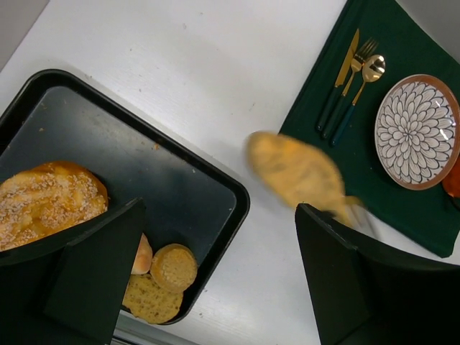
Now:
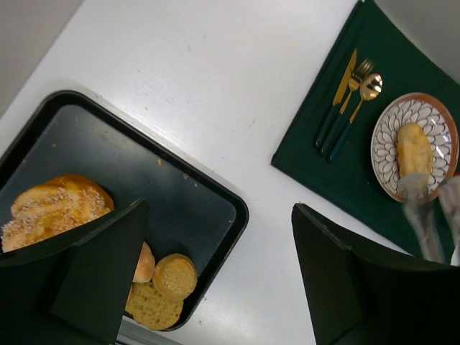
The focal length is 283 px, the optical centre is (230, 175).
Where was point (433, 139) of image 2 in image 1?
[436, 123]
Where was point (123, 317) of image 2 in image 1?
[121, 311]
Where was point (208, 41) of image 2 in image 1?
[204, 18]
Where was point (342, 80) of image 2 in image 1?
[344, 61]
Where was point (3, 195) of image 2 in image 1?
out of view
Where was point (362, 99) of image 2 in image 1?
[365, 81]
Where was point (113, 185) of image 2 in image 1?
[107, 172]
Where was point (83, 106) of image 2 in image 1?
[72, 87]
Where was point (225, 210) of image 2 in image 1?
[225, 197]
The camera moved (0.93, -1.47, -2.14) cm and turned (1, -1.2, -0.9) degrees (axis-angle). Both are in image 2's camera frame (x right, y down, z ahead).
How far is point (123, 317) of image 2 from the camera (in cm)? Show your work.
Same point in image 1: (121, 311)
Lens distortion: small
Without the rotation = (121, 311) rotated by (-1, 1.2, 0.9) degrees = (125, 314)
Parallax in y = 314 - 317 = -3 px, too small to triangulate
Estimated depth ≈ 42.6 cm
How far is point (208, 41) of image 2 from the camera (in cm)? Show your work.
Same point in image 1: (204, 18)
Lens distortion: small
Without the rotation = (204, 18) rotated by (-1, 1.2, 0.9) degrees = (213, 24)
Parallax in y = 24 - 41 = -17 px
Pixels from centre = 24 - 175 = -151 px
Depth = (focal length · move down - pixels from centre · move ahead) / parallax = (283 · (-1.47) - (-151) · (-2.14)) / (-17) = (-416.01 - 323.14) / (-17) = -739.15 / (-17) = 43.5 cm
